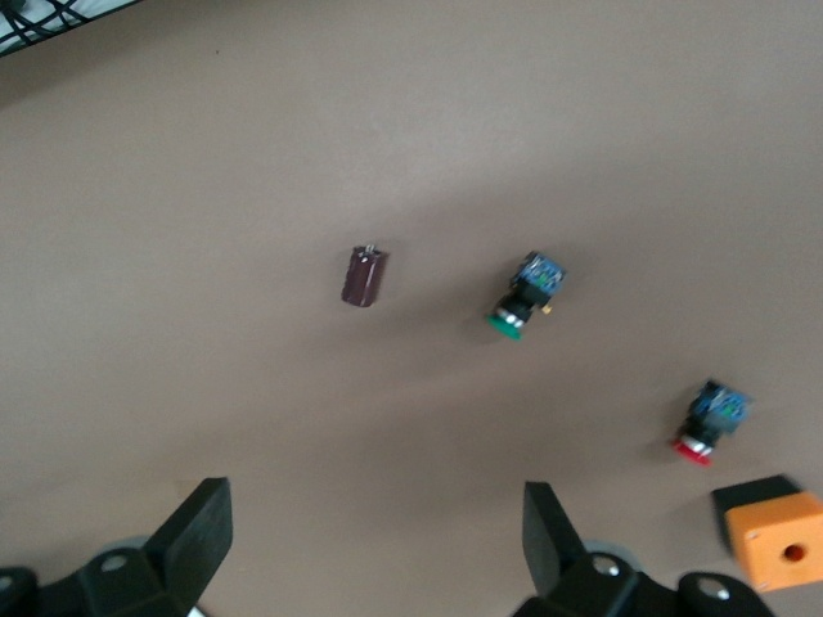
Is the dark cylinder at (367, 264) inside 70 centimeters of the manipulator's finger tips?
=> Yes.
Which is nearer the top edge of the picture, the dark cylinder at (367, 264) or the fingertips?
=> The dark cylinder at (367, 264).
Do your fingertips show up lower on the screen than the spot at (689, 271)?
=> Yes.
